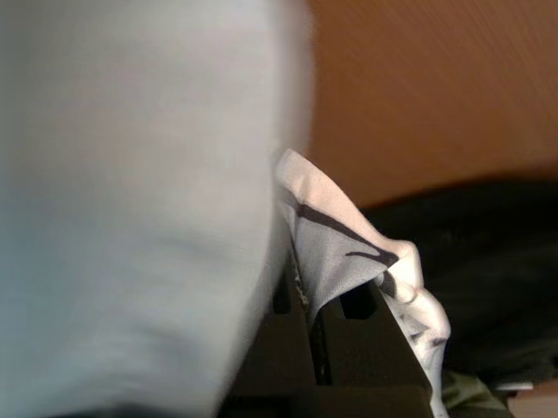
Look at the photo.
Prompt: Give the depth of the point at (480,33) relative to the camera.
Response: ~33.7cm.

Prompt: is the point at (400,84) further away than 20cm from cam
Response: Yep.

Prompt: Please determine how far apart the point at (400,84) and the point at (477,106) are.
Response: ~8.6cm.

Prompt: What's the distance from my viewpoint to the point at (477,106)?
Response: ~40.3cm.

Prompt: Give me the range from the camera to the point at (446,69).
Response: ~36.7cm.

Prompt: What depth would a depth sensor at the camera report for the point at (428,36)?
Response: ~34.1cm.

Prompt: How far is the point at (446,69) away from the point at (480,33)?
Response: ~3.9cm.

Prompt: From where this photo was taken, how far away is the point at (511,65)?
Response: ~36.3cm.

